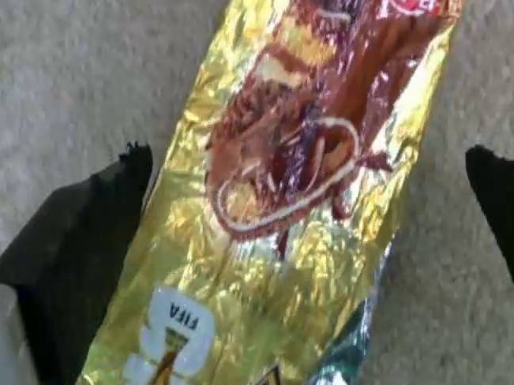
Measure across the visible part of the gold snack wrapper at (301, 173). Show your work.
Actual size: about 7.0 cm
Endpoints: (178, 123), (402, 215)
Size in the image = sqrt((402 - 178)^2 + (215 - 123)^2) = 242 px
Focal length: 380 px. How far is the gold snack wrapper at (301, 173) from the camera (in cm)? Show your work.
Distance = focal length * actual size / size in the image = 380 * 7.0 / 242 = 11.0 cm
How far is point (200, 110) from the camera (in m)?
0.118
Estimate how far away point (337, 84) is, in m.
0.115
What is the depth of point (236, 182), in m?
0.113
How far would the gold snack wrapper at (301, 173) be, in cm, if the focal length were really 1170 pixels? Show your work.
Distance = focal length * actual size / size in the image = 1170 * 7.0 / 242 = 33.8 cm
